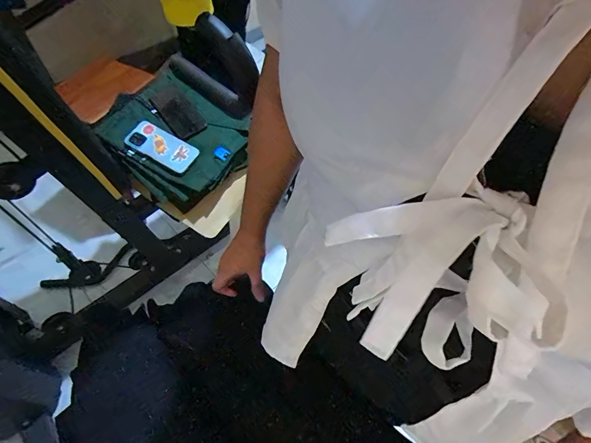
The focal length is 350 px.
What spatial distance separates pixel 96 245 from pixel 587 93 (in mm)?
1573

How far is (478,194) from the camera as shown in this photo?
13.0 centimetres

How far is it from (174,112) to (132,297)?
0.727 metres

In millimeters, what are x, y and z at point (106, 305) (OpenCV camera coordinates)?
(-679, 301, 1233)

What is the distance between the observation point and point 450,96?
127 mm

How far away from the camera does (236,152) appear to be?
0.844 meters

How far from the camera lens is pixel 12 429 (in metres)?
1.010

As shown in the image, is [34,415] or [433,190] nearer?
[433,190]

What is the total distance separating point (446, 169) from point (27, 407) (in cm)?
138.0

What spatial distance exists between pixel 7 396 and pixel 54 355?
0.146m

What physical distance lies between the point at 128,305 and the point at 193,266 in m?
0.268

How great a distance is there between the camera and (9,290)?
1334 millimetres

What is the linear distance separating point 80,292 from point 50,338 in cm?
18.8

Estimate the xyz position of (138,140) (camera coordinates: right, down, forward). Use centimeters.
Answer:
(-37.7, -19.4, 82.8)

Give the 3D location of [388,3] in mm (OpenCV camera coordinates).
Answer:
(37, -88, 141)

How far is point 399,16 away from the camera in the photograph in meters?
0.140

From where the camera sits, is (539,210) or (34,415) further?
(34,415)

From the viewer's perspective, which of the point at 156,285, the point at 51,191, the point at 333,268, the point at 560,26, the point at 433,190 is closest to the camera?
the point at 560,26

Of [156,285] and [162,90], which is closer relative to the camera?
[162,90]

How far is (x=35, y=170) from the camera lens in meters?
0.744

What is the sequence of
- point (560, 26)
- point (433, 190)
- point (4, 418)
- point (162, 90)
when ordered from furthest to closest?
point (4, 418) → point (162, 90) → point (433, 190) → point (560, 26)

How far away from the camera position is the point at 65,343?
3.711 feet

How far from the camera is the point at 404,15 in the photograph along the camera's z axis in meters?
0.139
